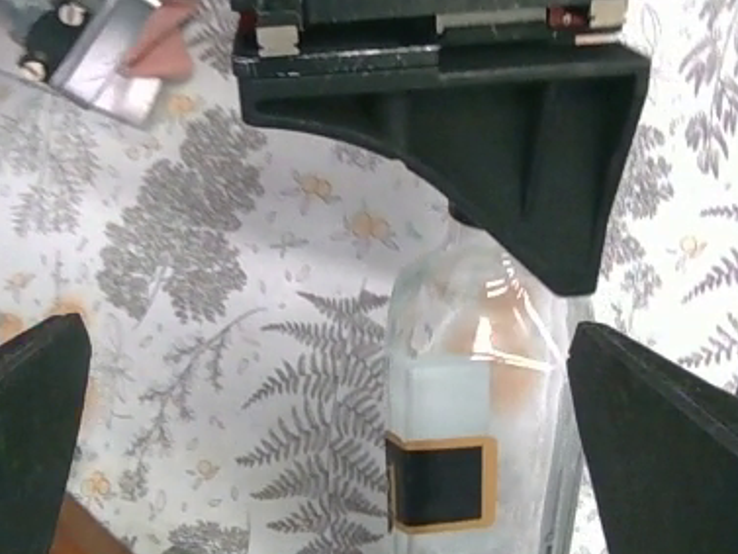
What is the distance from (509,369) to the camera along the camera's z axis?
0.261 metres

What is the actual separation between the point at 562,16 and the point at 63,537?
36.8 cm

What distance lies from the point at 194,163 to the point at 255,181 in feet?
0.126

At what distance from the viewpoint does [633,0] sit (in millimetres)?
421

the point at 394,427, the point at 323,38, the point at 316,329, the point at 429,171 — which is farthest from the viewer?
the point at 316,329

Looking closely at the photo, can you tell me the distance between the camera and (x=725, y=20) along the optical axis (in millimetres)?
411

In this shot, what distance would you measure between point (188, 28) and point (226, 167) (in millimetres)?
86

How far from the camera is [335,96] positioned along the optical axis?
205 mm

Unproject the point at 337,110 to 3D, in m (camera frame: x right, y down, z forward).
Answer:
(-0.008, -0.041, 0.206)

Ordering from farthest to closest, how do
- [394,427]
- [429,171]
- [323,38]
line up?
1. [394,427]
2. [429,171]
3. [323,38]

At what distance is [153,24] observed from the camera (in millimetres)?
456

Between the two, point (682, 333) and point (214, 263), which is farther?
point (214, 263)

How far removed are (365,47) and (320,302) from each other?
10.45 inches

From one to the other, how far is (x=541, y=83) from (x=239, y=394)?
0.962 feet

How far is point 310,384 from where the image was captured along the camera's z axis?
17.71 inches

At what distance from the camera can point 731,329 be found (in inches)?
15.94

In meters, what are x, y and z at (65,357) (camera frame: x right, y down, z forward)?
(-0.049, 0.013, 0.134)

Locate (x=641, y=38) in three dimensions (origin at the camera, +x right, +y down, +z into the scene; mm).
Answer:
(137, -120, 420)

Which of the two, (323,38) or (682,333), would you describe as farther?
(682,333)

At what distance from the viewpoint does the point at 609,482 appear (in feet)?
0.426

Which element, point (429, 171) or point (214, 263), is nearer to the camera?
point (429, 171)

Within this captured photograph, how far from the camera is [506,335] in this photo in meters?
0.259

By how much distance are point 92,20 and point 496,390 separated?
6.20 inches
